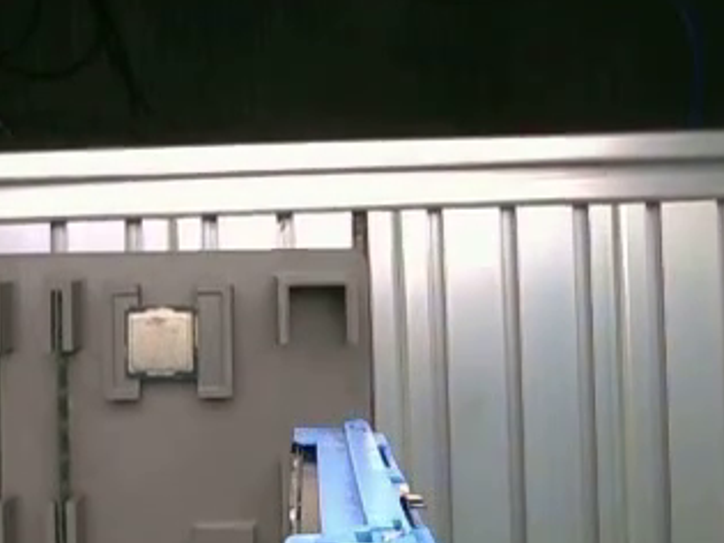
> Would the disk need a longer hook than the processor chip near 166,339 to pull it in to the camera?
no
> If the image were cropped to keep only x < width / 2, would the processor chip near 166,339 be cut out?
no
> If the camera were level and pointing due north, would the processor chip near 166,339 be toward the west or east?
west
